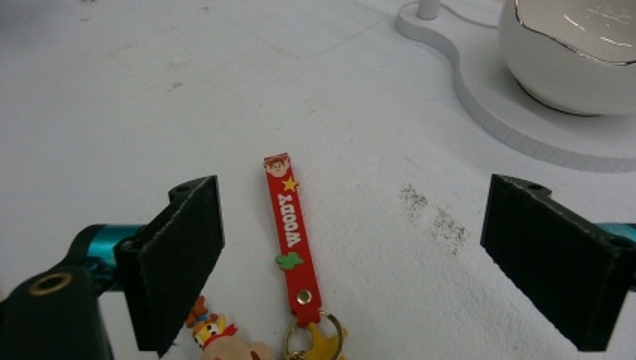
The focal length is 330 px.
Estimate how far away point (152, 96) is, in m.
0.278
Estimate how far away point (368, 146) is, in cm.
23.9
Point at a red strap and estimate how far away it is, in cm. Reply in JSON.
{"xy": [294, 261], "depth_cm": 17.8}
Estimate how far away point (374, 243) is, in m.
0.192
